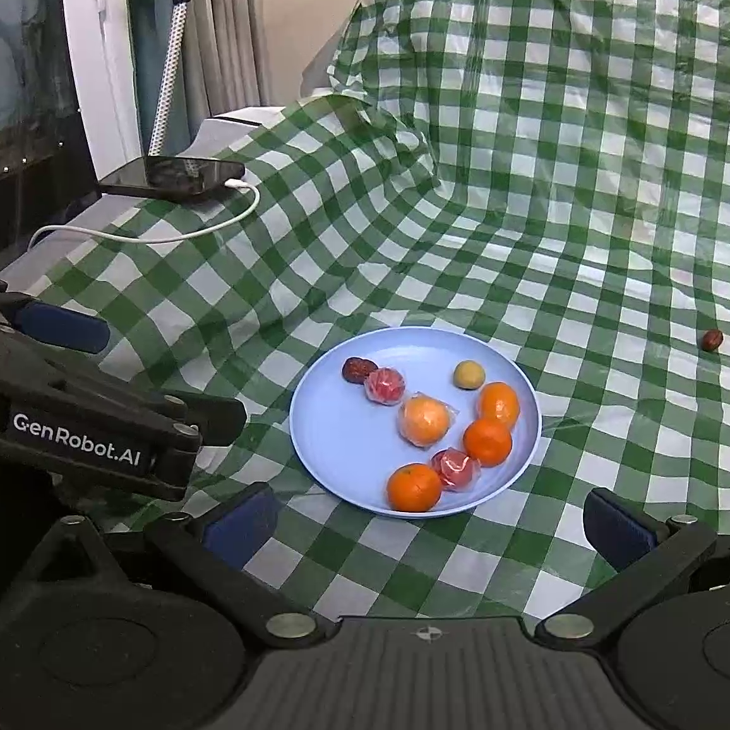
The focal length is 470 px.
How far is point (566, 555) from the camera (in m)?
0.299
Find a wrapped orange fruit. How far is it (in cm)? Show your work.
Position in the image: (424, 421)
Opposite edges: (400, 409), (446, 433)
Size in the image = √((446 − 400)² + (433 − 409)²) = 52 px
Actual size ≈ 4.1 cm
Distance = focal length × actual size / size in the image = 470 × 4.1 / 52 = 37.1 cm
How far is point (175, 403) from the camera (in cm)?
13.3
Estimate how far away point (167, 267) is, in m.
0.342
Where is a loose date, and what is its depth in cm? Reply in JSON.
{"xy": [712, 339], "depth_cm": 45.3}
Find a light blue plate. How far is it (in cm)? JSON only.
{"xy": [335, 454], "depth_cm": 36.1}
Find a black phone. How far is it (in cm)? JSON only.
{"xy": [173, 177], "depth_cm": 38.3}
